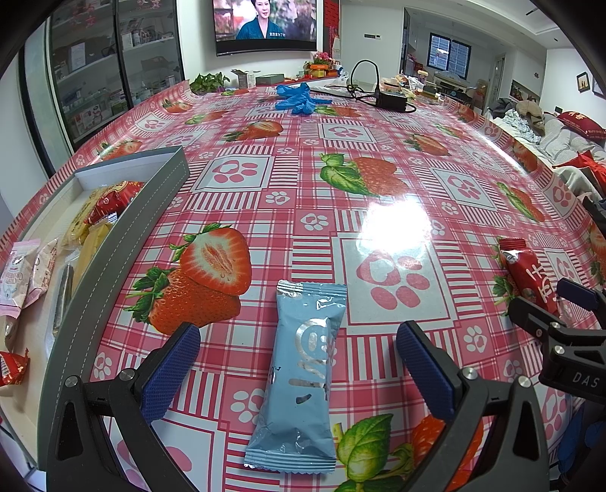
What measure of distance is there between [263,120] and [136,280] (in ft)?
0.97

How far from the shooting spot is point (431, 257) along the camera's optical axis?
141mm

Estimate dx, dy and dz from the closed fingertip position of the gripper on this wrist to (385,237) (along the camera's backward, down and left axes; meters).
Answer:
(-0.023, -0.049, -0.061)

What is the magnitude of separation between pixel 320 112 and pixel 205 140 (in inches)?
7.97

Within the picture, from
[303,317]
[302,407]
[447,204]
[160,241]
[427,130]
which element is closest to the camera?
[302,407]

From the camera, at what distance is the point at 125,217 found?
0.12 metres

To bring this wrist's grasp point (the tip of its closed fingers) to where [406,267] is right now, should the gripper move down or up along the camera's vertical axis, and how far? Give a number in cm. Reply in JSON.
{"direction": "up", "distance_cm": 2.9}

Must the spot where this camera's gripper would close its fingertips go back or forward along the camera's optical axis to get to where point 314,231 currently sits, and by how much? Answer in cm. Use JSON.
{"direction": "forward", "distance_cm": 2.6}

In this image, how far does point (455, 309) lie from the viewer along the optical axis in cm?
11.6

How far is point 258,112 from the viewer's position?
35.1 centimetres

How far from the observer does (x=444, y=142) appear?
0.30 metres

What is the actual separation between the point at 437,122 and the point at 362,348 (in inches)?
20.36

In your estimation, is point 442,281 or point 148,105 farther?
point 148,105

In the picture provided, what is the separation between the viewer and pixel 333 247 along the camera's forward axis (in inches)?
5.81

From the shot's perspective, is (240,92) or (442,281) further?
(240,92)

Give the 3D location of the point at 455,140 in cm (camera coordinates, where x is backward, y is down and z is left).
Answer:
(-31.2, -21.5, -28.7)

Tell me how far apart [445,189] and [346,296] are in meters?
0.17

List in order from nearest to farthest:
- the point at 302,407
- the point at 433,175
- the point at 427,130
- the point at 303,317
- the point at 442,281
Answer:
the point at 302,407 → the point at 303,317 → the point at 442,281 → the point at 433,175 → the point at 427,130

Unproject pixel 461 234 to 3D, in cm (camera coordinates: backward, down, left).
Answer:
(-15.6, -1.9, -13.4)

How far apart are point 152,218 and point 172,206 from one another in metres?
0.03

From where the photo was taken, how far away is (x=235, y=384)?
0.309 ft

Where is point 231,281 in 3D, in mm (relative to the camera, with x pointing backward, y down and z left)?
(-132, 13, 38)

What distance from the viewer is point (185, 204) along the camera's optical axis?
0.593ft

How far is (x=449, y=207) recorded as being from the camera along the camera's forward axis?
0.585ft

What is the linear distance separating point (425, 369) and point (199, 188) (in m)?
0.21

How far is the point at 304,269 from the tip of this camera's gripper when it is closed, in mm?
29

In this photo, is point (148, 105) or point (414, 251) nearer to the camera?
point (414, 251)
